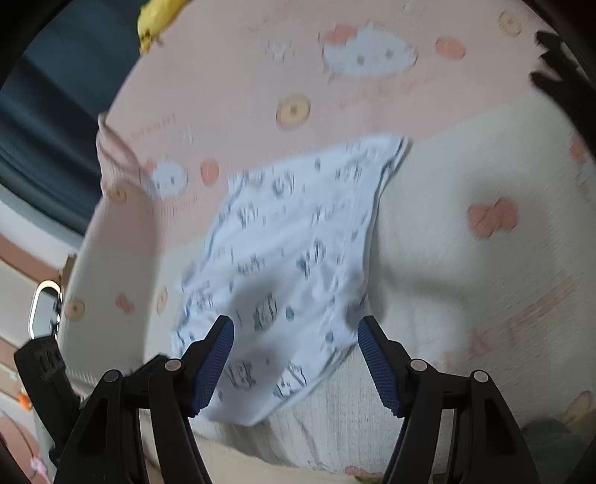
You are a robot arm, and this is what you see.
Operator: Less than 18 cm from the camera: is that where point (209, 369) is?
Robot: yes
Operator: What's the camera depth reading for point (232, 384)? Answer in a sentence.
Robot: Relative to the camera, point (232, 384) sits at a depth of 26.1 cm.
Operator: what's the real distance point (209, 369) to point (253, 252)
Answer in a sentence.
Robot: Measured in 3D, the distance from point (209, 369) to point (253, 252) is 25.1 cm.
Operator: So how far away from us is point (268, 70) in this picture? Answer in a sentence.
Robot: Looking through the camera, point (268, 70) is about 35.2 cm away.
Operator: Give me the range from the camera to point (126, 172). Answer in a sentence.
Robot: Point (126, 172) lies at roughly 53.1 cm from the camera.
Operator: Give the depth of point (422, 271) relative to the camera. Answer in a sentence.
Robot: Along the camera's viewing axis, point (422, 271) is 19.2 cm out.
Operator: What's the distance from my viewpoint to point (253, 252)? Answer in a sentence.
Robot: From the viewpoint of this photo, point (253, 252) is 33.0 cm away.
